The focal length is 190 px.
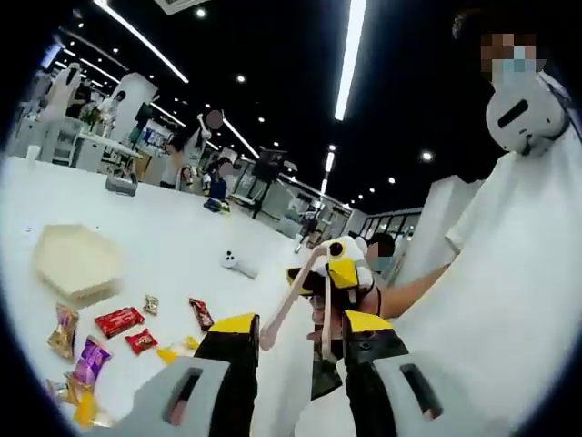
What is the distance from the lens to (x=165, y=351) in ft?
0.561

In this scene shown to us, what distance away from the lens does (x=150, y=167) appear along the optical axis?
333.5 centimetres

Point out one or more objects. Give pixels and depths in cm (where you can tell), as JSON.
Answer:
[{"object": "red packet", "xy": [119, 320]}, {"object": "white table", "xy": [173, 237], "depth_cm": 54.7}, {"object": "white garment", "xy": [518, 300]}, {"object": "beige hexagonal container", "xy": [77, 262]}]

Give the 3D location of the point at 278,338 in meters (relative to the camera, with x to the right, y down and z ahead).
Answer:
(-0.037, 0.244, 0.360)

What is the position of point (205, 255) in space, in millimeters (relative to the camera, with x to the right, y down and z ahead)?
(-293, 101, 572)

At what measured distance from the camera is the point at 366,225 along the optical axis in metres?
5.761

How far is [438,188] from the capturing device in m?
2.520

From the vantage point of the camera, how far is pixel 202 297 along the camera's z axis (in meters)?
0.361

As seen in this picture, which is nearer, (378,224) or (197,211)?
(197,211)

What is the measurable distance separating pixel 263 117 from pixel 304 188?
243.8cm

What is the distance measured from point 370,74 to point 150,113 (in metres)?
3.819

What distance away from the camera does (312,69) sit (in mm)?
2063

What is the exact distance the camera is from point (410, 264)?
2.320 meters

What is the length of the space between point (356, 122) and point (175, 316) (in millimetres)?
3450

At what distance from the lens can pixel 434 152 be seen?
2.364 meters

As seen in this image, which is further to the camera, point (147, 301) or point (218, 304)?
point (218, 304)

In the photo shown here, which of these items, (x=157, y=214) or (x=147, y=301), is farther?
(x=157, y=214)

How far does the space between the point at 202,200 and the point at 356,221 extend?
4.896m
